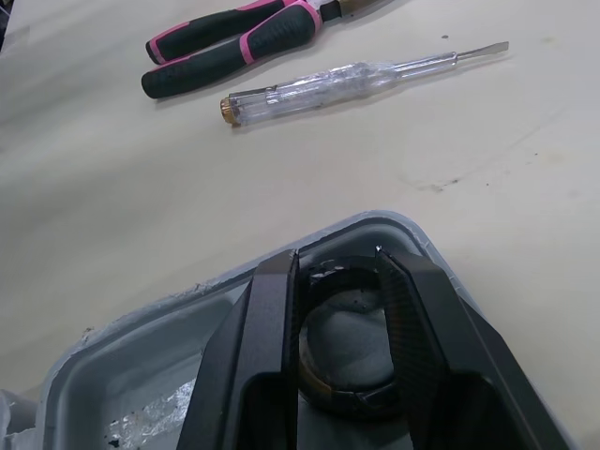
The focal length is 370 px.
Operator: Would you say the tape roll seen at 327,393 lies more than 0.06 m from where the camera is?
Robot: Yes.
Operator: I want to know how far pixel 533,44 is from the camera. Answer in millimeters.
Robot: Around 167 mm.
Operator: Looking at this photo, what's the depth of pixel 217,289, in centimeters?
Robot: Around 11 cm.
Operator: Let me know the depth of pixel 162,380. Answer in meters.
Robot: Around 0.12 m.
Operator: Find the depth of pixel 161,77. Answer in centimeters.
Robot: Around 21 cm.
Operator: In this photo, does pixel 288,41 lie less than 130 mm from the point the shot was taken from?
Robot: No.
